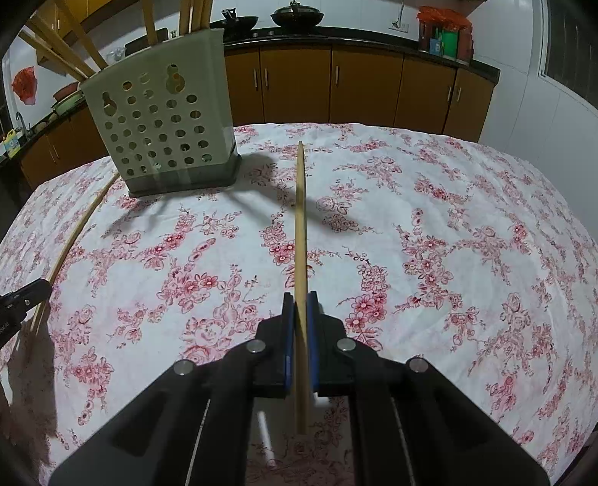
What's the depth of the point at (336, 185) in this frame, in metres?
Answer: ~0.209 meters.
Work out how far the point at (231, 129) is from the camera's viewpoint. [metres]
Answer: ~0.203 meters.
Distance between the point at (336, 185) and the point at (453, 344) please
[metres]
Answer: ~0.162 meters.
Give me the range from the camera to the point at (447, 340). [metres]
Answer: ~0.111 meters.
